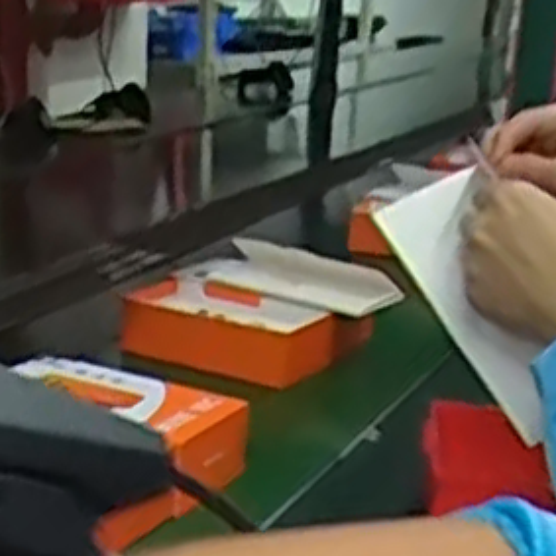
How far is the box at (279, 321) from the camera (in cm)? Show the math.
Endpoints: (121, 346), (403, 295)
Physical span ≈ 27.1 cm
Apparent span = √((403 - 121)² + (346 - 295)²) = 287 px
Focal length ≈ 1180 px
Depth = focal length × physical span / apparent span = 1180 × 27.1 / 287 = 111.4 cm
